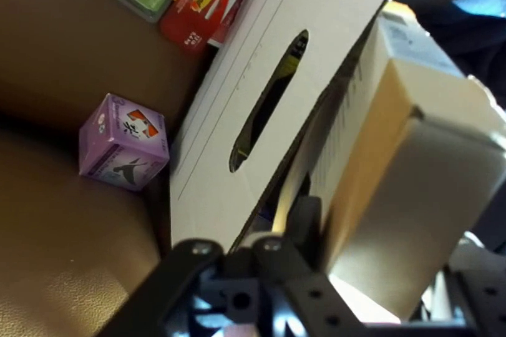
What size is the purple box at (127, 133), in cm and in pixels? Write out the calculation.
True size ≈ 8.2 cm
Edge pixels: (111, 184), (137, 104)
Size in pixels = √((137 − 111)² + (184 − 104)²) = 84 px
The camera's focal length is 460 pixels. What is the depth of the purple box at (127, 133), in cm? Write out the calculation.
Distance = focal length × true size ÷ size in pixels = 460 × 8.2 ÷ 84 = 44.9 cm
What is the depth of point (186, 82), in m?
0.465
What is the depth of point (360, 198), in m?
0.120
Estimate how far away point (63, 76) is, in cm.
41.9
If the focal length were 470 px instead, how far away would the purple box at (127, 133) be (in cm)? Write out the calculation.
Distance = focal length × true size ÷ size in pixels = 470 × 8.2 ÷ 84 = 45.9 cm
